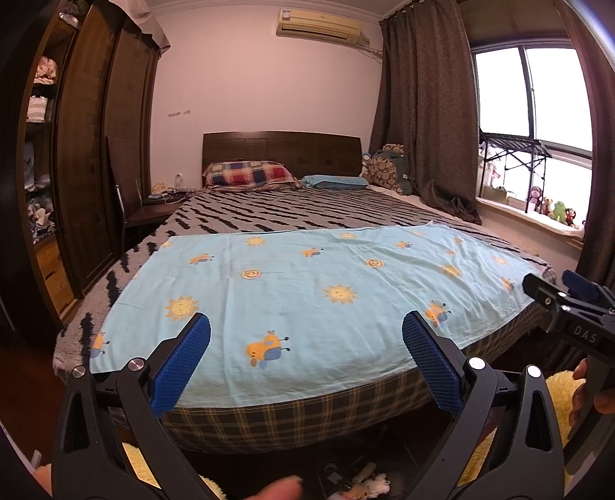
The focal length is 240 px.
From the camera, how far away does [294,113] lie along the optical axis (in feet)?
6.329

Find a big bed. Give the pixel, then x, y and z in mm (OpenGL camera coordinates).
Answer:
(292, 215), at (-64, 137, -1000)

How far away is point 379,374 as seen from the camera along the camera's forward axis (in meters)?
0.287

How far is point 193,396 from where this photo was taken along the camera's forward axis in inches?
9.04

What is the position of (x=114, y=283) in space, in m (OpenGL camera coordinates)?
(-0.420, -0.077, -0.384)

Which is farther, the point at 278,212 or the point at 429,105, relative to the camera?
the point at 429,105

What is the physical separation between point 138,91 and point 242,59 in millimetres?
979

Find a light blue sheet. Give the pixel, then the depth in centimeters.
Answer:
(308, 300), 40.5 centimeters

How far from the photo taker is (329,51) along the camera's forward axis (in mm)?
1746

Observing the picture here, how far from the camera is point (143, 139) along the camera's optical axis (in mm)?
1570

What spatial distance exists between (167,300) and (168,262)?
0.576ft

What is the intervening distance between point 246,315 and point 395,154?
6.488ft

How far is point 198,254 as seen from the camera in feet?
1.879

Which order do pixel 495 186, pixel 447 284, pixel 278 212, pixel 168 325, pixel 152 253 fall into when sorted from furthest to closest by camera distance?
pixel 495 186 → pixel 278 212 → pixel 152 253 → pixel 447 284 → pixel 168 325

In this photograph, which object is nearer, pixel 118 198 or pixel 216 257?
pixel 216 257

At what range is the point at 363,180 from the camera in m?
1.936

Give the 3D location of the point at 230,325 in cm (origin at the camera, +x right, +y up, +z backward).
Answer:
(-11.5, -11.6, -32.9)

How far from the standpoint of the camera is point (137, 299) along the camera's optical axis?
35.1 centimetres

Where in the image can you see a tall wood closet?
(88,154)

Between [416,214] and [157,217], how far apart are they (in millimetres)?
1521
